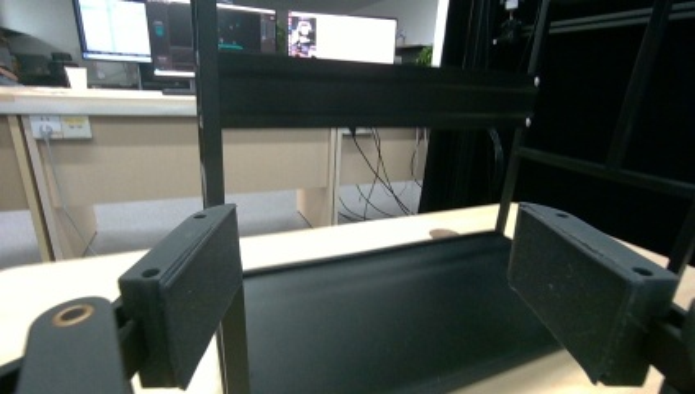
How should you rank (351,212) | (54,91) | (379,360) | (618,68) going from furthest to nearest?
1. (351,212)
2. (54,91)
3. (618,68)
4. (379,360)

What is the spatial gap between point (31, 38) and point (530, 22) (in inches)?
229.31

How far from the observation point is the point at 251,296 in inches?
11.52

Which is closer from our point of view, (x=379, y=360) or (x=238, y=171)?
(x=379, y=360)

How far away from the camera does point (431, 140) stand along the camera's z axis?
1.50 meters

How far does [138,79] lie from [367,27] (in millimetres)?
2857

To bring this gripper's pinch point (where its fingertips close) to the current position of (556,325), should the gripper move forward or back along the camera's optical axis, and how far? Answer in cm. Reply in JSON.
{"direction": "back", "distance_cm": 3.1}

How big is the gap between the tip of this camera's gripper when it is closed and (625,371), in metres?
0.07

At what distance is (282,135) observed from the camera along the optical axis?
4.847 ft

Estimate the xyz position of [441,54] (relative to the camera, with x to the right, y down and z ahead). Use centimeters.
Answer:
(34.5, -51.8, 128.8)

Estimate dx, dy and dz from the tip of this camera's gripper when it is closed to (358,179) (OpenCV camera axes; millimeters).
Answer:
(44, -93, 1577)

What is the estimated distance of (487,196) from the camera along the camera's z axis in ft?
4.74

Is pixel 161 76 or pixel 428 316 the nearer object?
pixel 428 316

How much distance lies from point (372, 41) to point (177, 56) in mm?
925

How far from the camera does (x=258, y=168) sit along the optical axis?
4.874 ft

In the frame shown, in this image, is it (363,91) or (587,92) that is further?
(587,92)

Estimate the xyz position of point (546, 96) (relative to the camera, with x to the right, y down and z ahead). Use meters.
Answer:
(0.653, -0.332, 1.155)

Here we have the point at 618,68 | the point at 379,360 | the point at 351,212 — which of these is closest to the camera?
the point at 379,360

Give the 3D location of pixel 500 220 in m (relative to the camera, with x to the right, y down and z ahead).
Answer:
(0.191, 0.028, 0.441)

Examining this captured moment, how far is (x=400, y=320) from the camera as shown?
0.27 metres

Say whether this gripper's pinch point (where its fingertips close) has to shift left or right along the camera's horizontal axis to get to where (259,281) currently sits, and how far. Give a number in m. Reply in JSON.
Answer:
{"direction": "left", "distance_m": 0.086}

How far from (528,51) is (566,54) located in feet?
0.39

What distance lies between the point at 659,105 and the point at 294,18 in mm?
1434

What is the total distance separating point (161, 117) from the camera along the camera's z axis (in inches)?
50.54

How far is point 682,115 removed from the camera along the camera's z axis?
864 millimetres

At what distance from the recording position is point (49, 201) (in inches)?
48.84

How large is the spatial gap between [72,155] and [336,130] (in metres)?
0.97
